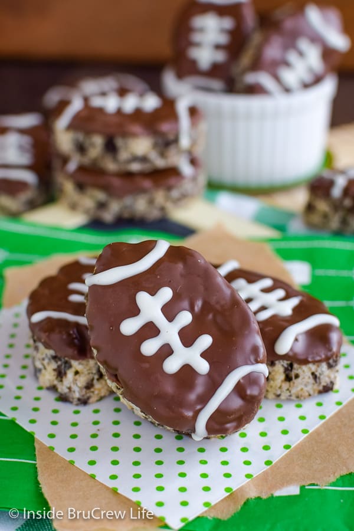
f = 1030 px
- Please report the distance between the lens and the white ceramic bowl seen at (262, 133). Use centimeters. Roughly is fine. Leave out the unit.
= 56
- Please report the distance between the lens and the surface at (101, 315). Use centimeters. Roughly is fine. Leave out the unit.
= 32
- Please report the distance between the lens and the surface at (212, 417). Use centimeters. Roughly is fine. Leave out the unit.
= 31
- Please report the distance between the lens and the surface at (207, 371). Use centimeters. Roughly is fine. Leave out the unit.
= 31
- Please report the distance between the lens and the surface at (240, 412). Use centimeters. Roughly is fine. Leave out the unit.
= 31
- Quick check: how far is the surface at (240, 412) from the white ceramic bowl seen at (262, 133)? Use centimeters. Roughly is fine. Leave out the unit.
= 28
